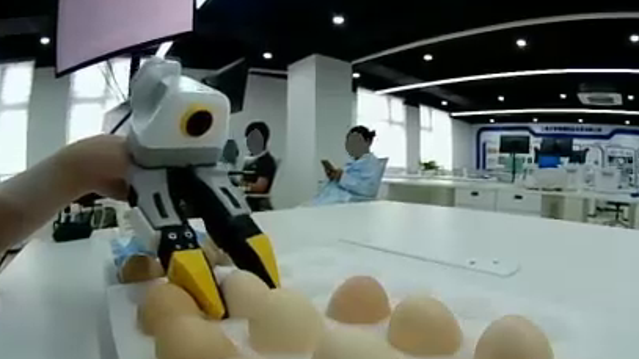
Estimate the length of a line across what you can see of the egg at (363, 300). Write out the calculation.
Actual size ≈ 3.8 cm
Edges: (330, 300), (388, 300)
Apparent size = 388 - 330 = 58 px
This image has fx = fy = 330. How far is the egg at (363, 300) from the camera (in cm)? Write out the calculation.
Depth = focal length · actual size / apparent size = 330 · 3.8 / 58 = 21.6 cm
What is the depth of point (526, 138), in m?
5.20
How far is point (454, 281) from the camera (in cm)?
36.4
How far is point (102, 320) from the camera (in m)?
0.23
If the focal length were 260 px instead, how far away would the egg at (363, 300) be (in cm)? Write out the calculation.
Depth = focal length · actual size / apparent size = 260 · 3.8 / 58 = 17.0 cm
